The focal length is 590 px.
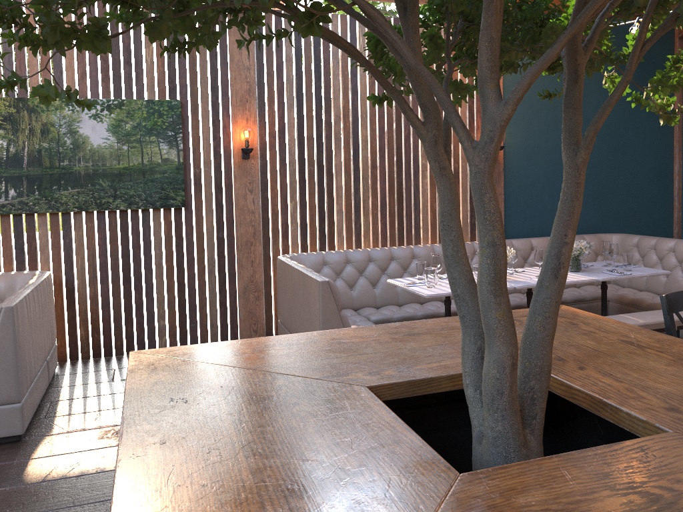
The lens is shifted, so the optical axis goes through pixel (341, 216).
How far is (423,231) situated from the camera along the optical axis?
6336 millimetres

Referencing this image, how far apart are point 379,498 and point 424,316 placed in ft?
14.9

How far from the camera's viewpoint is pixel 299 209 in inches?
233

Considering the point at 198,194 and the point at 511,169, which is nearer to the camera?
the point at 198,194

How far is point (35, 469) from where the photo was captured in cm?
329

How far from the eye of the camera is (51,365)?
4688 mm

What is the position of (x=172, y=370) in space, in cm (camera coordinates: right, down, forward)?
(-52, 47, 180)

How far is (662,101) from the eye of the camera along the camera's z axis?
2.31 m

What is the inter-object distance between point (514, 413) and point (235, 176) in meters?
4.62

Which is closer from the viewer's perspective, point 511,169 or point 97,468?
point 97,468

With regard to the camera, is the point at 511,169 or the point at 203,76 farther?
the point at 511,169

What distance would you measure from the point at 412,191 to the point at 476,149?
16.6ft

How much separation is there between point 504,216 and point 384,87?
216 inches

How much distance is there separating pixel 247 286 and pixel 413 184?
2.04 meters

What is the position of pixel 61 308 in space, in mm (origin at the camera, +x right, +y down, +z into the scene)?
(-2506, 823, 5272)

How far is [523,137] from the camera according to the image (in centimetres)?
672

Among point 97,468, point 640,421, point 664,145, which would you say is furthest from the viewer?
point 664,145

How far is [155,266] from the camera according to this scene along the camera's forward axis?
5.50m

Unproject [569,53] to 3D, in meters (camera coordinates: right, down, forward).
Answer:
(0.59, -0.42, 1.52)

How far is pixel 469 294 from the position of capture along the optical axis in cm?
147

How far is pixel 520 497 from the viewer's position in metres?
1.04

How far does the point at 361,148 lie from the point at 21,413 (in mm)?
3792

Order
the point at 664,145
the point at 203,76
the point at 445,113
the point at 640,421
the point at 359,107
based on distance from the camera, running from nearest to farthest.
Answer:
1. the point at 445,113
2. the point at 640,421
3. the point at 203,76
4. the point at 359,107
5. the point at 664,145
